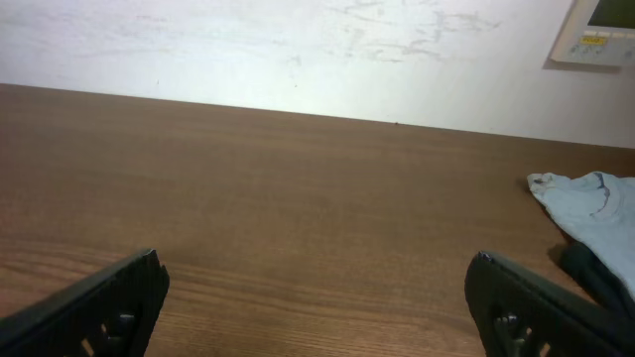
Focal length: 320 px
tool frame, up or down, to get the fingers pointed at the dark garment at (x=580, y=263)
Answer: down
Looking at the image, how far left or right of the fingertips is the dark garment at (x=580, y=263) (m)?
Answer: right: 0.274
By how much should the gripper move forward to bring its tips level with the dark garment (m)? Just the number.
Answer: 0.194
